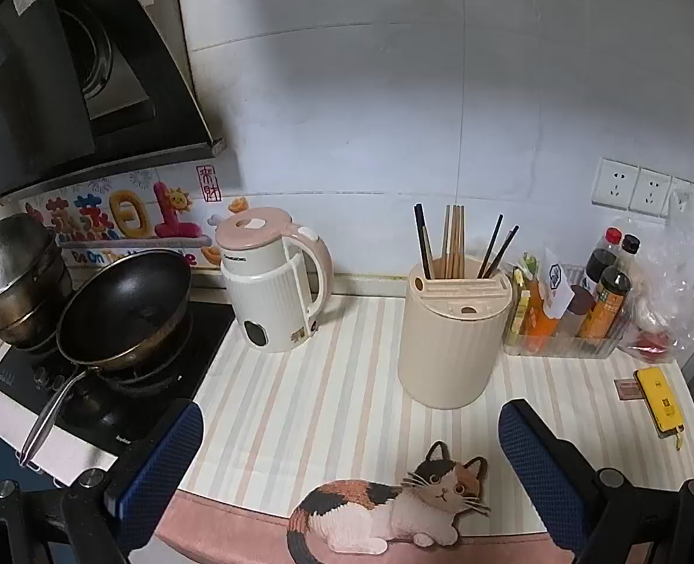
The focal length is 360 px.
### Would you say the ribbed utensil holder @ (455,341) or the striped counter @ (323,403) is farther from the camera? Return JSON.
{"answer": "striped counter"}

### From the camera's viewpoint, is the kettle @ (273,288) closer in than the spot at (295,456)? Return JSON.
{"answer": false}

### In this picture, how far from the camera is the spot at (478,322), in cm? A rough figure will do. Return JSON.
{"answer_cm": 41}

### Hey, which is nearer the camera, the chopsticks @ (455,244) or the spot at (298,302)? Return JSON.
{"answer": "chopsticks @ (455,244)"}

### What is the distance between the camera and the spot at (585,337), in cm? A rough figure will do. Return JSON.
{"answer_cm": 56}

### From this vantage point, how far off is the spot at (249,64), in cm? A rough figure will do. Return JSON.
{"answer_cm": 49}

